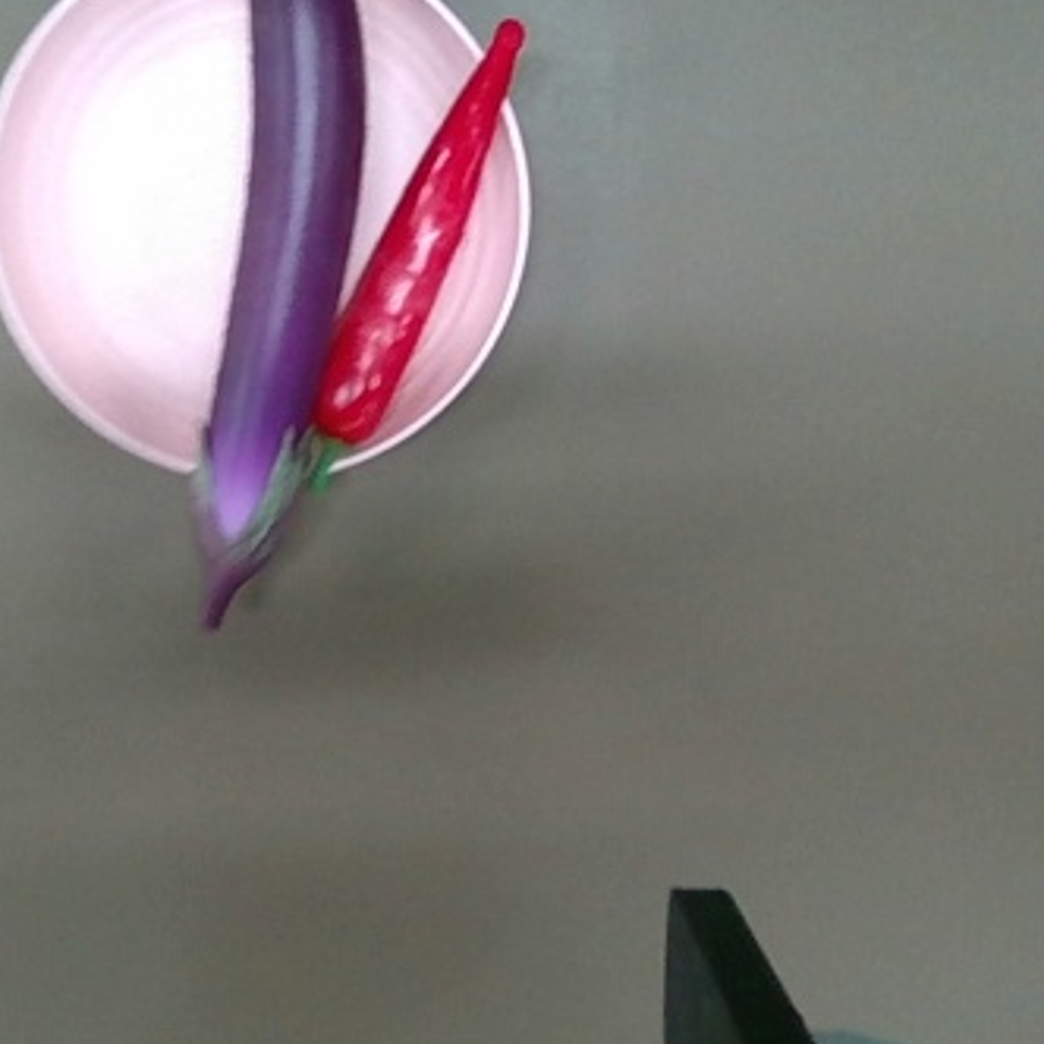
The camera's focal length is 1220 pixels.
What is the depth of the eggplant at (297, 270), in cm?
41.0
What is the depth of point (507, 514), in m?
0.49
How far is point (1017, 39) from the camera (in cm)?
45.6
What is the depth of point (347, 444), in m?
0.46
